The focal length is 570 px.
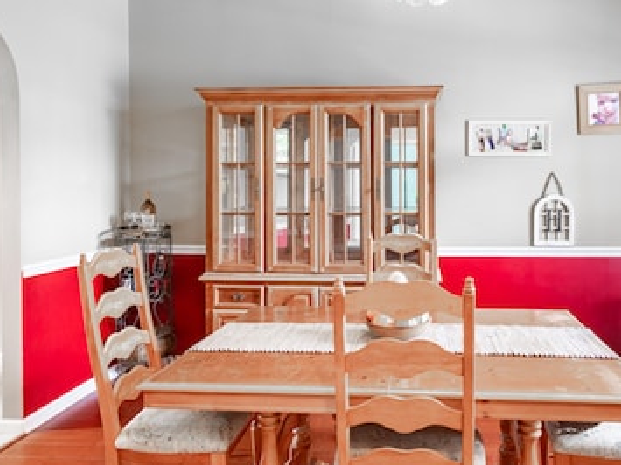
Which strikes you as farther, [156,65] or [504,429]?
[156,65]

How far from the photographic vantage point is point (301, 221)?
11.9 feet

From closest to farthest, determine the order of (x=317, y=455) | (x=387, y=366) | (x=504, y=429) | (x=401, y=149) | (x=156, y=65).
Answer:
(x=387, y=366) < (x=504, y=429) < (x=317, y=455) < (x=401, y=149) < (x=156, y=65)

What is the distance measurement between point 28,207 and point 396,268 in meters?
1.98

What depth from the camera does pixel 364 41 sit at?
3798mm

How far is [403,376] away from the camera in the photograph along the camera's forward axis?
1559 millimetres

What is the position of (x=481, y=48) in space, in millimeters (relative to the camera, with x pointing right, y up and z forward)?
(1166, 1255, 3659)

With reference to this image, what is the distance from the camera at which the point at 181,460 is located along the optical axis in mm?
2089

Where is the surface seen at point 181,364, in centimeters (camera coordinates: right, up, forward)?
(-42, -44, 202)

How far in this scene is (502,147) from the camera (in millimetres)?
3687

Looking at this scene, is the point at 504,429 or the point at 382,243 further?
the point at 382,243

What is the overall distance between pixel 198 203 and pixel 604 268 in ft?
9.31

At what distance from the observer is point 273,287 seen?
3640 millimetres

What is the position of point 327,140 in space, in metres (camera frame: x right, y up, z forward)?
(0.12, 0.58, 3.53)

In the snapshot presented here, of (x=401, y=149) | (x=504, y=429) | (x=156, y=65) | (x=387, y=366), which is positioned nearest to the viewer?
(x=387, y=366)

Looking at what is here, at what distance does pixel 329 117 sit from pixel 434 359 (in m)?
2.27

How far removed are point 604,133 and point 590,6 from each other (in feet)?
2.85

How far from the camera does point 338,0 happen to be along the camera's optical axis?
3811mm

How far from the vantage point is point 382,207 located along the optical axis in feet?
11.5

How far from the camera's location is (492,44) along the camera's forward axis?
3648 millimetres

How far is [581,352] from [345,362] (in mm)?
919

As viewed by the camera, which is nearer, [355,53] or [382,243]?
[382,243]

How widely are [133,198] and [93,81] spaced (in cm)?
86
